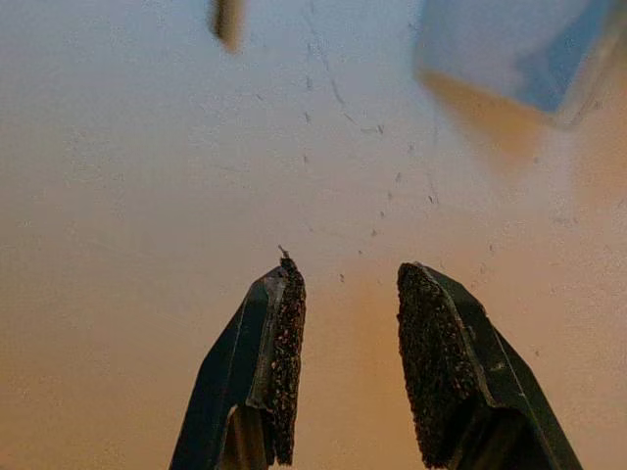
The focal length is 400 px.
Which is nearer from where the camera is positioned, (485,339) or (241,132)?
(485,339)

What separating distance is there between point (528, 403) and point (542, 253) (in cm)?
12.7

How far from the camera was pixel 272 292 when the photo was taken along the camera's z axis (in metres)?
0.090

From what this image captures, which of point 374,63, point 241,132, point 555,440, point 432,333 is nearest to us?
point 555,440

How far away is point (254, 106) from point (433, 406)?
13.2cm

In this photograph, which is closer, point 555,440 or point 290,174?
point 555,440

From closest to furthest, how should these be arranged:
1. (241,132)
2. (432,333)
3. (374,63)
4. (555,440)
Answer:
(555,440)
(432,333)
(374,63)
(241,132)

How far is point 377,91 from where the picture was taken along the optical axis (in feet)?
0.495

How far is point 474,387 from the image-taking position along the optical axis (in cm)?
6.8

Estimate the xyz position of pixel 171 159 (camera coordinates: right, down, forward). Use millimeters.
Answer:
(-69, -35, 192)

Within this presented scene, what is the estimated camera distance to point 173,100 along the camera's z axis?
0.173m

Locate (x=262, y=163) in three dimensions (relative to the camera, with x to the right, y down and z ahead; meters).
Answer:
(-0.024, -0.031, 0.182)

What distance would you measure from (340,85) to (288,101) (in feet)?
0.073

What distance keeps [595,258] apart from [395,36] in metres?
0.126

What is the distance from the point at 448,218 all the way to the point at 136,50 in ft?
0.491

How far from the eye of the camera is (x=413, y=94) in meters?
0.148

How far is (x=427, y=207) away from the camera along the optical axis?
175 millimetres

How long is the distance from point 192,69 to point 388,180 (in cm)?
9.4

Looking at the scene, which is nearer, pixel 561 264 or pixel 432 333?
pixel 432 333

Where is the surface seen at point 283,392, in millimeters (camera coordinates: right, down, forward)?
(-6, 31, 76)

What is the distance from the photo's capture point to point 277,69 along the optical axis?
0.154 m

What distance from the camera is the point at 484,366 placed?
0.071 metres

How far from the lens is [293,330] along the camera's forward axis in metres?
0.089
